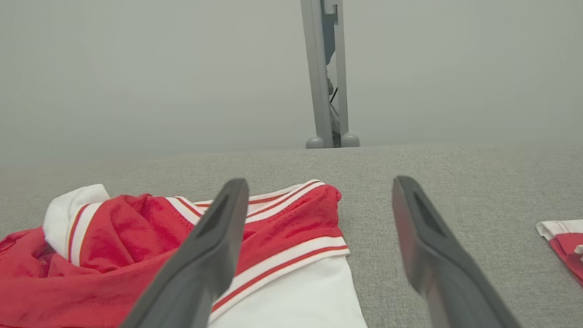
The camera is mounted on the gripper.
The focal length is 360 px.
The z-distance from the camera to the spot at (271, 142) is 0.789 meters.
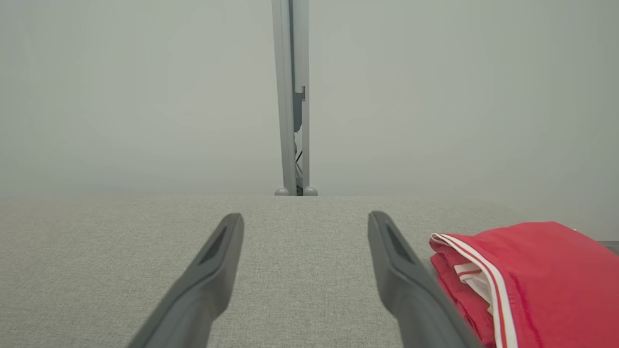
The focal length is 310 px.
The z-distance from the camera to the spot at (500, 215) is 0.493 meters.
